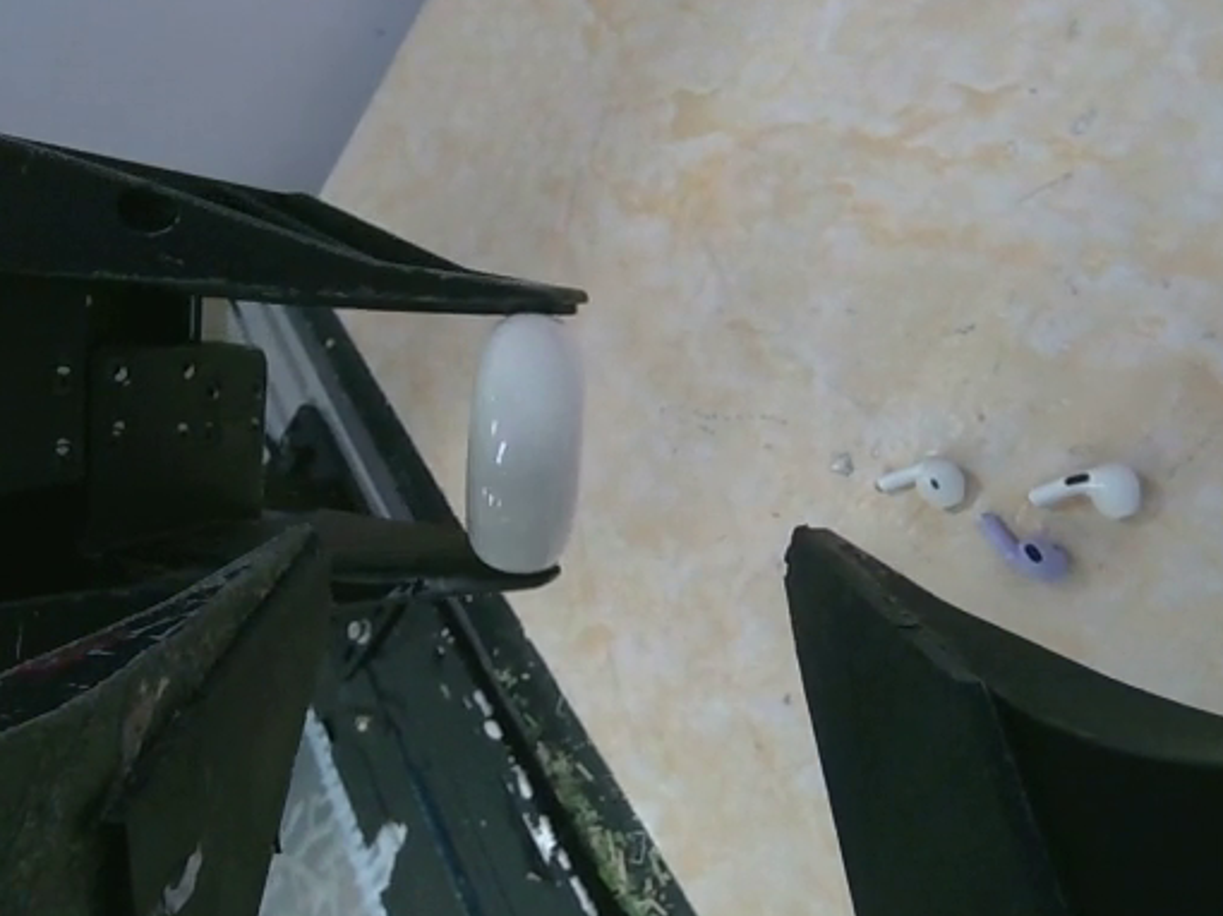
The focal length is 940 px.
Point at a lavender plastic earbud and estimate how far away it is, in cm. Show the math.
Pixel: (1037, 559)
Endpoints: (982, 531), (1066, 573)
Apparent size = √((1066 − 982)² + (573 − 531)²) = 94 px
Physical size ≈ 2.9 cm
Depth = focal length × physical size ÷ apparent size = 940 × 2.9 ÷ 94 = 29.0 cm
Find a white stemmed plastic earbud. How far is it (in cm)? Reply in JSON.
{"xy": [1111, 487], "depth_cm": 27.9}
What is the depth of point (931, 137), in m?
0.365
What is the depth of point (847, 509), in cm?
35.1
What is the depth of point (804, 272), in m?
0.392
